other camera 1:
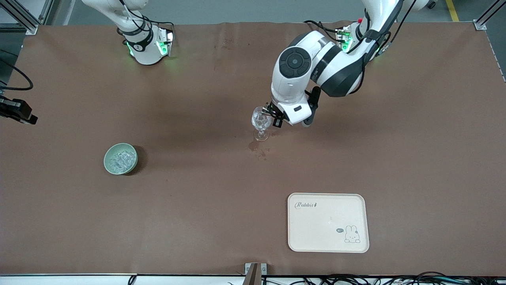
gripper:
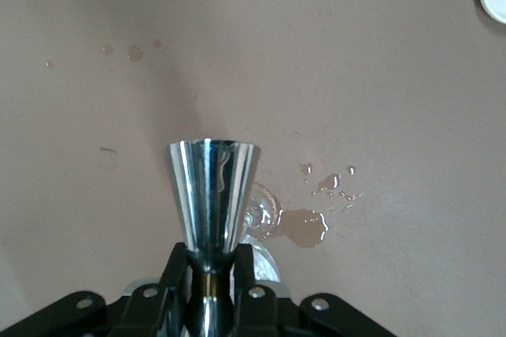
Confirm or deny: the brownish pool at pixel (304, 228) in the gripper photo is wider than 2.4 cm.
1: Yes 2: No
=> 1: Yes
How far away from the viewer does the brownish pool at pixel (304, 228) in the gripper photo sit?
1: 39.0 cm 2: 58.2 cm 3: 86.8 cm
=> 1: 39.0 cm
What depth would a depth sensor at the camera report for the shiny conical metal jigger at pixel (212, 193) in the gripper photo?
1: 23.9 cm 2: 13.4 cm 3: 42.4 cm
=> 2: 13.4 cm
